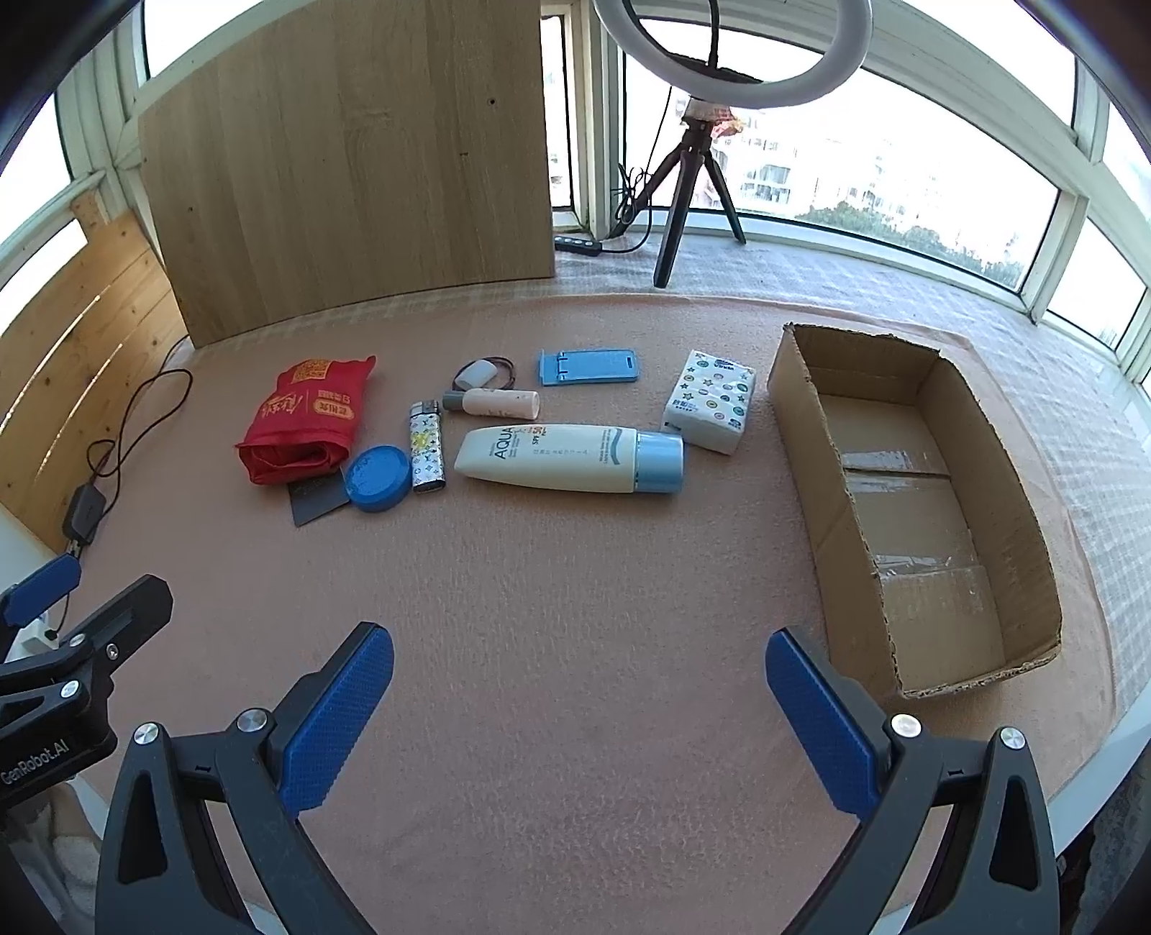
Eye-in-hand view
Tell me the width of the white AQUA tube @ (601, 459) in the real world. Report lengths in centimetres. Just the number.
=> 4.0
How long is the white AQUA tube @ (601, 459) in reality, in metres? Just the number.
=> 0.140
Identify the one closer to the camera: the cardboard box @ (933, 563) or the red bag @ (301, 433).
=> cardboard box
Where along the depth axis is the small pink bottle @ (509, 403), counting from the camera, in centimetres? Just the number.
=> 30.7
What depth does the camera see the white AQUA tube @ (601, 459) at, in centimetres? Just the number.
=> 26.0
